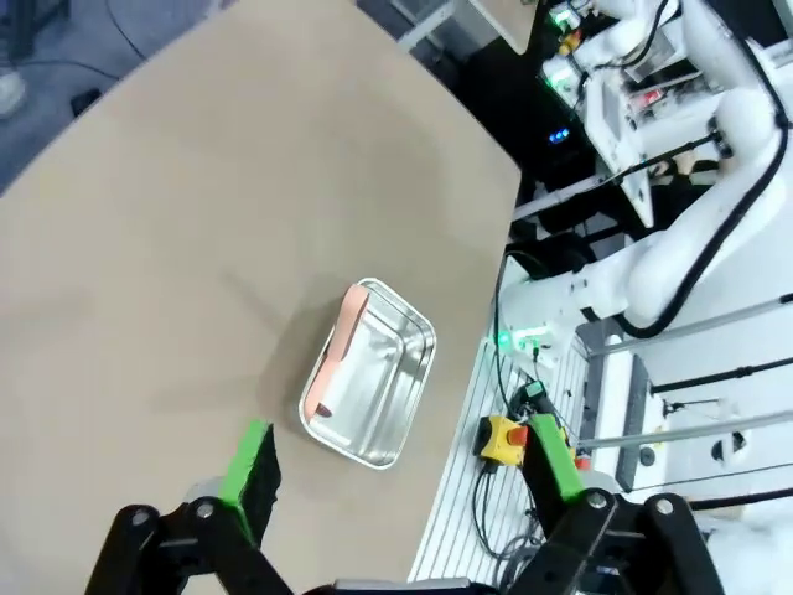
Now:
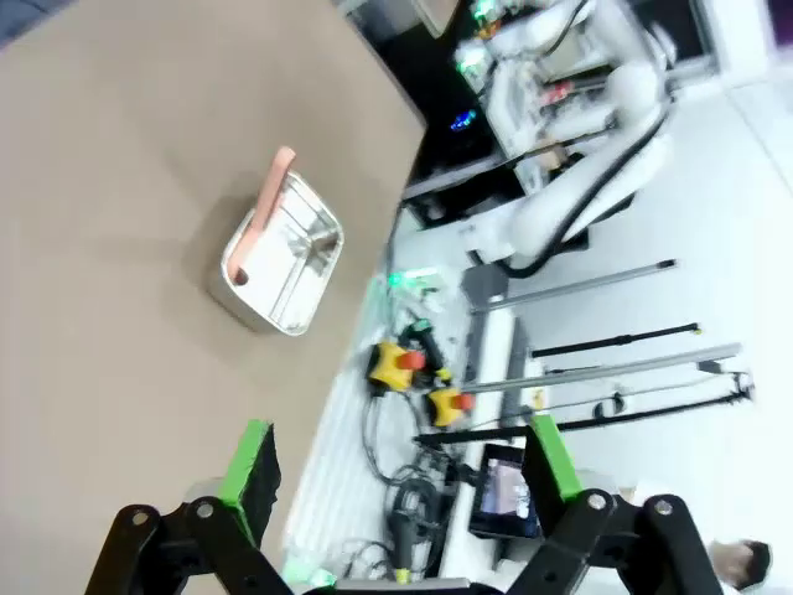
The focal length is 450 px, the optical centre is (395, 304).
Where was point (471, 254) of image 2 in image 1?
[585, 311]
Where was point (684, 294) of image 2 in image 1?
out of view
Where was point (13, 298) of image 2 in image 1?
[73, 464]
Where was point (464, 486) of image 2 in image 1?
hidden
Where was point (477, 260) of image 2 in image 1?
[592, 316]
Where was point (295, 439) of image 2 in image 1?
[394, 558]
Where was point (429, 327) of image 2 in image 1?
[542, 391]
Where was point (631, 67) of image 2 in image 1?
[739, 92]
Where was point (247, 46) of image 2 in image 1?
[305, 119]
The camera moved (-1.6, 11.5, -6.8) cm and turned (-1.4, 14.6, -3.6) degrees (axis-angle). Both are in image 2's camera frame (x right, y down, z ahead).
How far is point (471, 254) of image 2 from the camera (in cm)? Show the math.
Same point in image 1: (585, 311)
Lens distortion: too large to triangulate
Estimated depth ≈ 96.7 cm
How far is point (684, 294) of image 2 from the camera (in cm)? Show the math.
Same point in image 1: out of view, so can't triangulate
Estimated depth ≈ 246.6 cm
